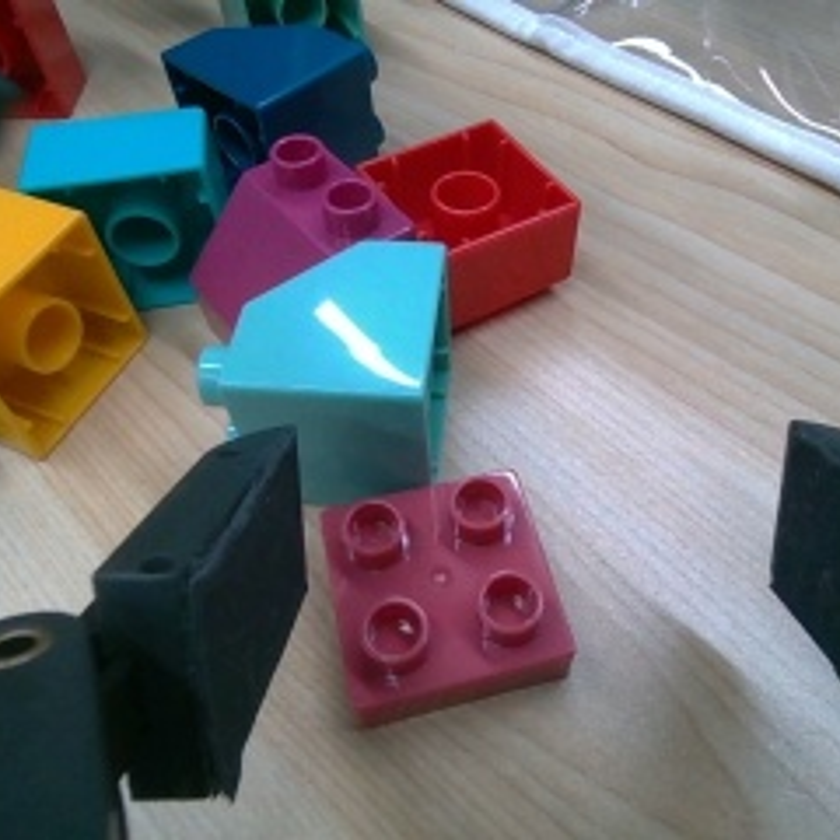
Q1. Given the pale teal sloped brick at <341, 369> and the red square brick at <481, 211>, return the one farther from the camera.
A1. The more distant is the red square brick.

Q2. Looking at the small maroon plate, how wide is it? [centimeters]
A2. 3.2 cm or so.

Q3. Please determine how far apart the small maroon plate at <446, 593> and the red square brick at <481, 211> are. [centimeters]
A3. That's roughly 7.0 cm.

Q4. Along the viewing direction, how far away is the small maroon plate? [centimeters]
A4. It's 11.0 cm away.

